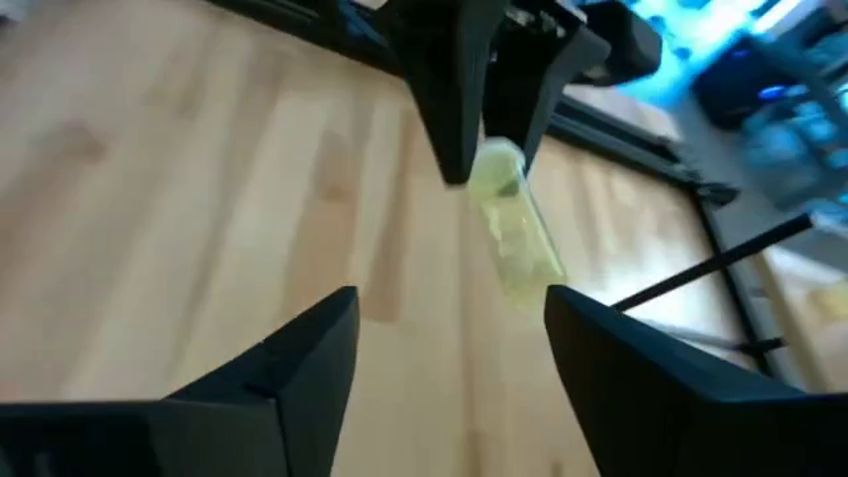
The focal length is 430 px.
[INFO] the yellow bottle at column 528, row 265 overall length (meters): 0.07
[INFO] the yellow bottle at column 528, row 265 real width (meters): 0.02
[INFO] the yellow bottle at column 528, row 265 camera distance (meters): 0.16
